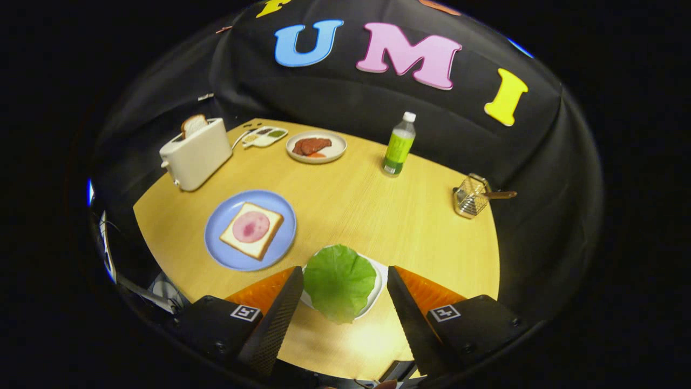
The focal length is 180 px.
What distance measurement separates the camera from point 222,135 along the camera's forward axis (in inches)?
16.03

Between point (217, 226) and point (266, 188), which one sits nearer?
point (217, 226)

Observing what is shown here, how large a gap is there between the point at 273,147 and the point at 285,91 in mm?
363

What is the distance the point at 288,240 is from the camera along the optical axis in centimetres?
32.7

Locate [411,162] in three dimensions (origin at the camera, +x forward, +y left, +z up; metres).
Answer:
(0.586, -0.215, 0.157)

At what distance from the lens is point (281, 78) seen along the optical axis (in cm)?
56.6

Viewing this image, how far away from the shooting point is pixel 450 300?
0.254 ft

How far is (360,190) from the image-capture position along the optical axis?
18.23 inches

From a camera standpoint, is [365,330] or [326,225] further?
[326,225]

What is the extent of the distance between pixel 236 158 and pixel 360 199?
0.457 metres

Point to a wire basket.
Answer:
(472, 196)

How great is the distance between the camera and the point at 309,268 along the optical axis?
0.266 meters

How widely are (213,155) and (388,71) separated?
2.175 ft

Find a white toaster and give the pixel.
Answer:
[197,154]

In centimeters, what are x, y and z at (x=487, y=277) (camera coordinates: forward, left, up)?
(30.1, -34.3, -21.7)

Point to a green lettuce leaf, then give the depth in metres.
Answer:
(340,282), 0.254 metres

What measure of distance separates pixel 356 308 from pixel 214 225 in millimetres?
340

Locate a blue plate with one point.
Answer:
(222, 244)

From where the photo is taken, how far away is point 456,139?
0.571 m

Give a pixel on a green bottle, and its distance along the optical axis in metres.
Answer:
[399, 145], 0.426 metres

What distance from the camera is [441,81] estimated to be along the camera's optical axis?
1.337ft

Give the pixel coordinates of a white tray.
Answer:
(379, 281)

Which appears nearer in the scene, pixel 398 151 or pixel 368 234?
pixel 368 234
